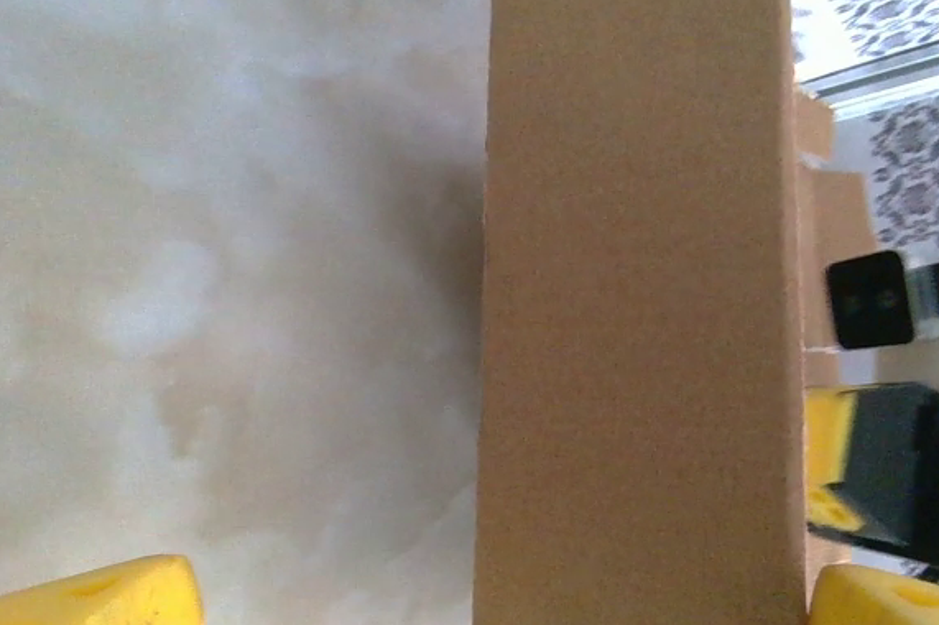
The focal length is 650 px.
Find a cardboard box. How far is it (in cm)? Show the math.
Location: (638, 599)
Opposite edges: (484, 351), (801, 351)
Span in the image = 801 - 484 = 317 px
Physical span ≈ 4.7 cm
Distance = focal length · physical span / span in the image = 650 · 4.7 / 317 = 9.6 cm
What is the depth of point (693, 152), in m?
0.098
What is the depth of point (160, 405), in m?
0.120
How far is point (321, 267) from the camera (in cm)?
15.1
